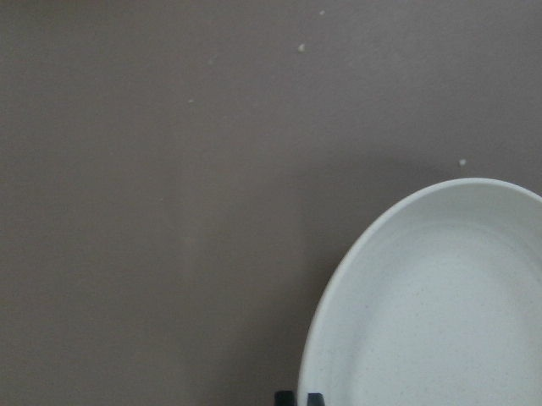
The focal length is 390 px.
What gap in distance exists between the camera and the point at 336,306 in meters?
0.18

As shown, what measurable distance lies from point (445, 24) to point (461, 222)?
12.7 centimetres

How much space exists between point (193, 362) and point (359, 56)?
18.9cm

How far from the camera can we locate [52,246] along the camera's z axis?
0.19 m

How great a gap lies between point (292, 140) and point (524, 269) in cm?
14.2

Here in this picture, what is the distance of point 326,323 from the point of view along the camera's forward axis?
0.581 feet

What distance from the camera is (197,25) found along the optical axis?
213 millimetres

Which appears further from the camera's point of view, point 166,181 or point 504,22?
point 504,22

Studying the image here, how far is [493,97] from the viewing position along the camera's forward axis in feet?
0.79

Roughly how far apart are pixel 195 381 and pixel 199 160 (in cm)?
11.0

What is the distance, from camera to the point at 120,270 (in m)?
0.19

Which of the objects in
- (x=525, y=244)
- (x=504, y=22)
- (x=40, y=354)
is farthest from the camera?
(x=504, y=22)

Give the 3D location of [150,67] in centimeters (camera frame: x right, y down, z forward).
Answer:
(-6.3, -7.2, 20.6)

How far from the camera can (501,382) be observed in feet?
0.67

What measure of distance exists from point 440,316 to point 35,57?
0.24 metres

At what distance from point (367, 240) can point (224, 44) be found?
13.0 cm

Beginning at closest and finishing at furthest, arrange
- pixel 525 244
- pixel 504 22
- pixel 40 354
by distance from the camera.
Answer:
pixel 40 354 < pixel 525 244 < pixel 504 22

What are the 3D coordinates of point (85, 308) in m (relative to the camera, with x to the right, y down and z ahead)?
(-0.089, 0.049, 0.187)

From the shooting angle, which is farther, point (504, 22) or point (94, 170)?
point (504, 22)

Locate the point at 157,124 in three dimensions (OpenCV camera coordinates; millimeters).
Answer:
(-59, -42, 203)

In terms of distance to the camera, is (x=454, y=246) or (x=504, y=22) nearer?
(x=454, y=246)

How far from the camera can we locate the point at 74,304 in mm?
186

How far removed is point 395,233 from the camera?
0.19 metres
